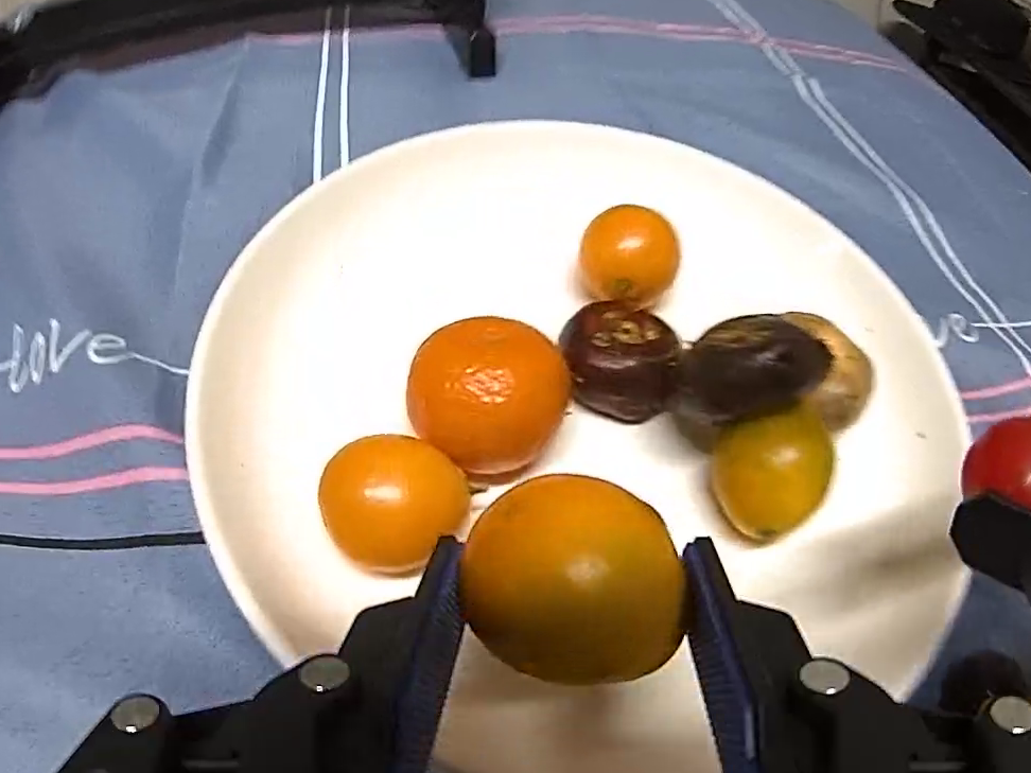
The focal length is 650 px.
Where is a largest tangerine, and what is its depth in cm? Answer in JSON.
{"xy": [488, 392], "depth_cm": 16.9}
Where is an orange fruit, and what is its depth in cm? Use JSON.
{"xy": [573, 578], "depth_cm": 9.9}
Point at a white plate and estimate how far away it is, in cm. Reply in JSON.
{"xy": [276, 308], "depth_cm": 19.7}
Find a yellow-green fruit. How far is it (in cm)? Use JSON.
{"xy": [771, 469], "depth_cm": 17.5}
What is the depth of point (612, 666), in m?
0.100
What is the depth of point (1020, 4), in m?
0.989
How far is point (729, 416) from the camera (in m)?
0.179
